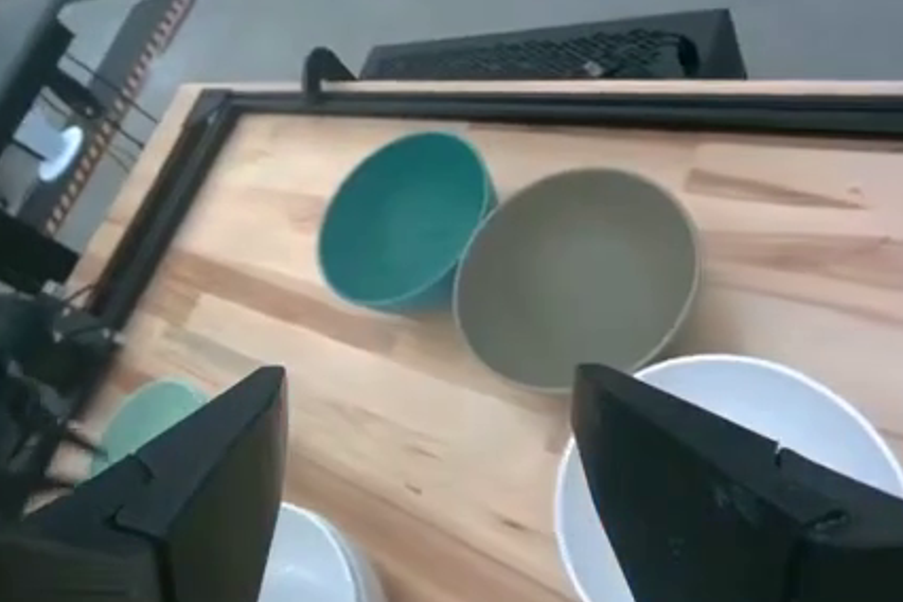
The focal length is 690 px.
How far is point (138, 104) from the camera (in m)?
3.12
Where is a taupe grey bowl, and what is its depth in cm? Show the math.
Location: (581, 270)
Edges: (458, 280), (698, 280)
Span in the image = 698 - 458 = 240 px
Physical span ≈ 14.6 cm
Depth = focal length · physical span / span in the image = 690 · 14.6 / 240 = 42.0 cm
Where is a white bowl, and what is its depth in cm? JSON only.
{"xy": [755, 393], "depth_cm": 34.0}
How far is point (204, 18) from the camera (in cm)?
313.8
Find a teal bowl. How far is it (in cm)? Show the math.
Location: (412, 204)
Edges: (365, 306), (443, 135)
Span in the image = √((443 - 365)² + (306 - 135)²) = 188 px
Physical span ≈ 14.7 cm
Depth = focal length · physical span / span in the image = 690 · 14.7 / 188 = 54.0 cm
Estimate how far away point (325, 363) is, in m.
0.59
